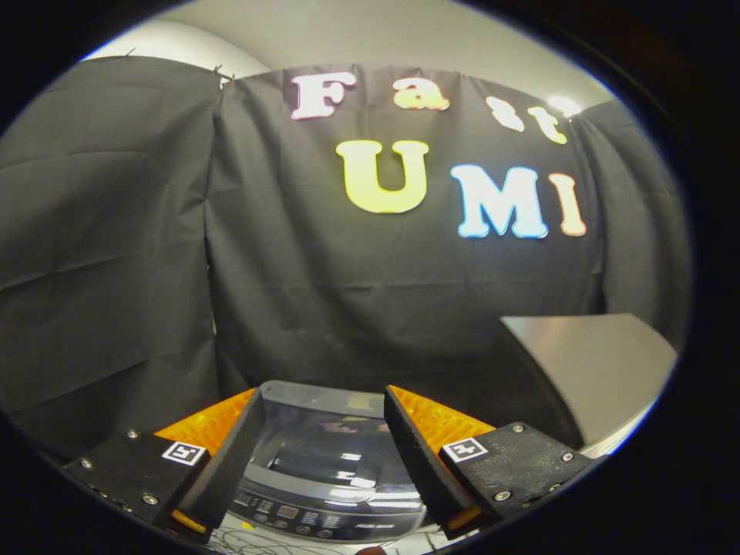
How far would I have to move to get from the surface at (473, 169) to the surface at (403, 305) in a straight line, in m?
0.635 m.
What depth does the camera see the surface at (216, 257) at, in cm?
70.7 cm.
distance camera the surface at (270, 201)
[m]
0.759 m.
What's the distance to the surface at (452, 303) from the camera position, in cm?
86.6 cm.
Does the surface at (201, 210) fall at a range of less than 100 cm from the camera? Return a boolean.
True
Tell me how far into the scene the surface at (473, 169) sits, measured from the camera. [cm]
80.9 cm.
